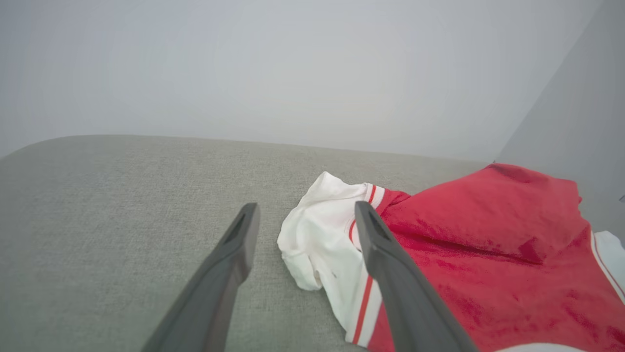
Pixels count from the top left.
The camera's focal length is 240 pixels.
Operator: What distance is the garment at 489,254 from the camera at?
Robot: 21.7cm.
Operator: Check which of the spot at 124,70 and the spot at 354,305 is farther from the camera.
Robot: The spot at 124,70.
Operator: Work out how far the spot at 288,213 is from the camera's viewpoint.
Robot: 24.7cm.
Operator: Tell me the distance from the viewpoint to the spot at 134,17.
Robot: 35.8cm.
